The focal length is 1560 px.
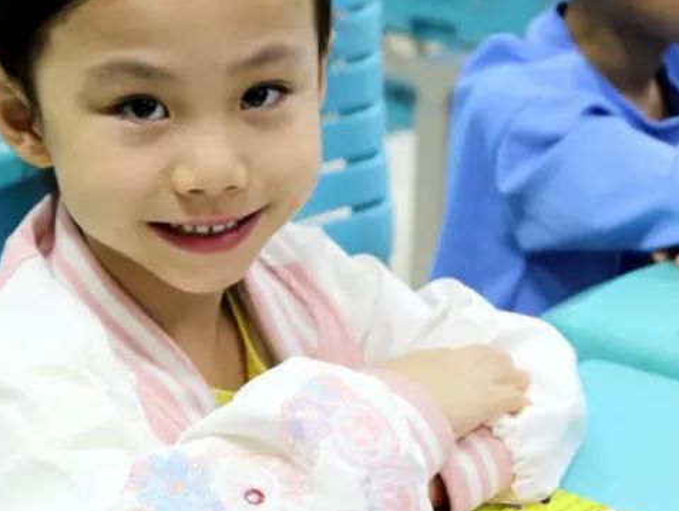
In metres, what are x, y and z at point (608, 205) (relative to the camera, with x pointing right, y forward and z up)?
(0.23, 1.39, 0.04)

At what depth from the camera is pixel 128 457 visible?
80 centimetres

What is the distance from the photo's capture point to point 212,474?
77 centimetres

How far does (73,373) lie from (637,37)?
896 mm

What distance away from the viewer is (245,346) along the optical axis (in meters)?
1.04

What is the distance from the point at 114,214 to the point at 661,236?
0.64 meters

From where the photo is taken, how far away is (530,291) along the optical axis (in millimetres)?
1520

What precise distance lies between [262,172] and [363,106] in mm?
880

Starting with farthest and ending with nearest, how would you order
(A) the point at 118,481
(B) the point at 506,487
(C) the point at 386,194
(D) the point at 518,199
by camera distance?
(C) the point at 386,194
(D) the point at 518,199
(B) the point at 506,487
(A) the point at 118,481

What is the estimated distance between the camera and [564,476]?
973 millimetres

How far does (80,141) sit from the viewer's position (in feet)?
2.82

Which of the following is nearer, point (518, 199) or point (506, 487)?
point (506, 487)

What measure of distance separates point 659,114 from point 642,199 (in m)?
0.29

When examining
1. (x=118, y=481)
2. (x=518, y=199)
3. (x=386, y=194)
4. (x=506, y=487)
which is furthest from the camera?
(x=386, y=194)

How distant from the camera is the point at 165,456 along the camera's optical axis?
2.51 ft

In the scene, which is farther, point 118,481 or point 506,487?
point 506,487

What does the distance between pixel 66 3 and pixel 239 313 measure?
0.93 ft

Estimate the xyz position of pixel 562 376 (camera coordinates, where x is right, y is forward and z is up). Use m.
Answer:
(0.14, 0.98, -0.08)

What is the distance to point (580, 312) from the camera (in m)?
1.24

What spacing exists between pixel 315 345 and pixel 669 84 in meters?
0.74

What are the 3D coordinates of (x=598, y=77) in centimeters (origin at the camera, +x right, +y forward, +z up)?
(24, 153, 17)

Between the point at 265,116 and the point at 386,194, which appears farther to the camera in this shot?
the point at 386,194

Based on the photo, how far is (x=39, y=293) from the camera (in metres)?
0.89
